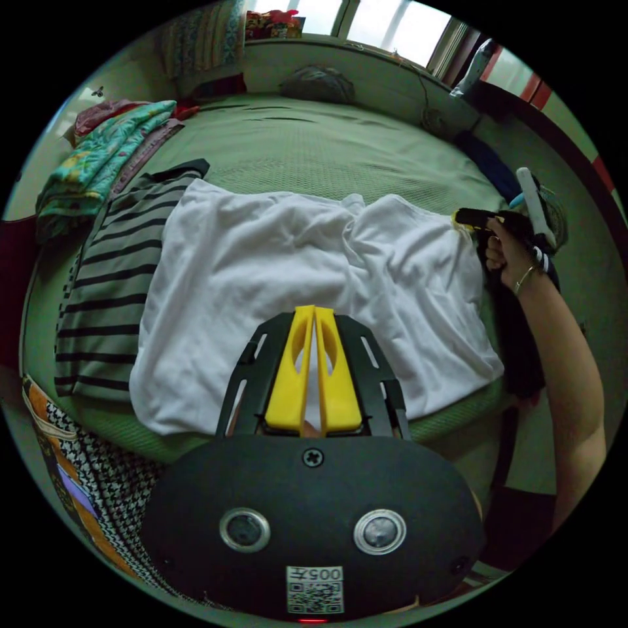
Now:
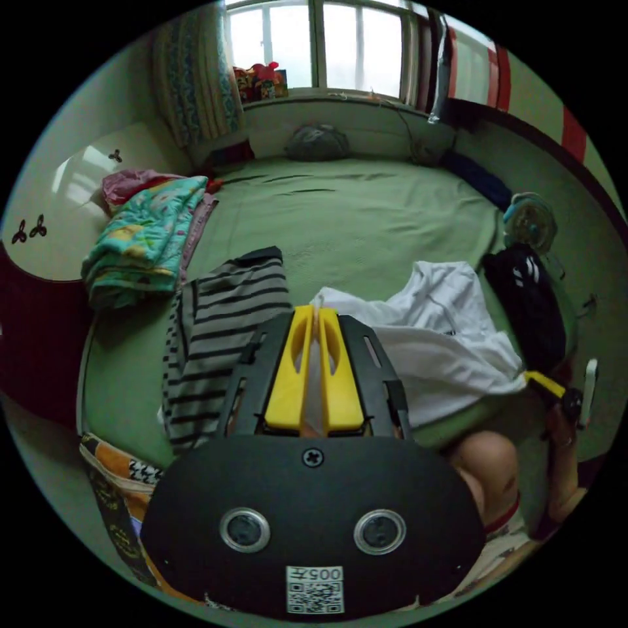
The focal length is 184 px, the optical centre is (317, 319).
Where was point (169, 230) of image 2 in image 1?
[110, 151]
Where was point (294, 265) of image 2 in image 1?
[216, 180]
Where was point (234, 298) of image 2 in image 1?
[129, 215]
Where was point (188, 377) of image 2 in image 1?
[69, 308]
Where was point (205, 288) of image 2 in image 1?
[114, 206]
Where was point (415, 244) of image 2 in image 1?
[393, 185]
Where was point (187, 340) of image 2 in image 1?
[79, 266]
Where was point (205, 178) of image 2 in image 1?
[174, 103]
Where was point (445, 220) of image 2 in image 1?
[442, 180]
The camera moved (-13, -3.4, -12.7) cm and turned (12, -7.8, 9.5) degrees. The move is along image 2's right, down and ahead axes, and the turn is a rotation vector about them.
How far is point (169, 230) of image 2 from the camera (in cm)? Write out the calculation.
Same point in image 1: (110, 151)
Lens distortion: too large to triangulate
Depth: about 41.2 cm
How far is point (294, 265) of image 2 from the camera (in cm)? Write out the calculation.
Same point in image 1: (216, 180)
Lens distortion: too large to triangulate
Depth: about 47.5 cm
